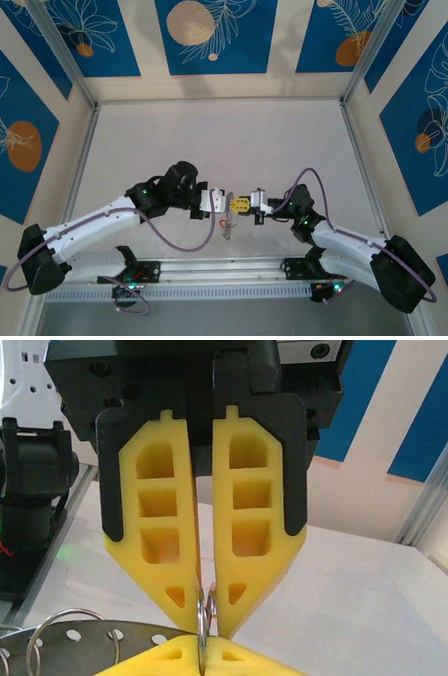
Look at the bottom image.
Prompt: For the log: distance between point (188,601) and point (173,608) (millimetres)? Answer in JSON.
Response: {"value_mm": 4}

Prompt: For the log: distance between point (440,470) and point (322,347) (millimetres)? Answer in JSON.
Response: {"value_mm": 814}

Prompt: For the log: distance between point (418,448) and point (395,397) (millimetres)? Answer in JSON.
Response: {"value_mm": 128}

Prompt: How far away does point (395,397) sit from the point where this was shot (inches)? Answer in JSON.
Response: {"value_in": 29.0}

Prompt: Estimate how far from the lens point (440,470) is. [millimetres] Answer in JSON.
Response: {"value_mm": 813}

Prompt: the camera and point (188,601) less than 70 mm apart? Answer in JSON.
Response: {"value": false}

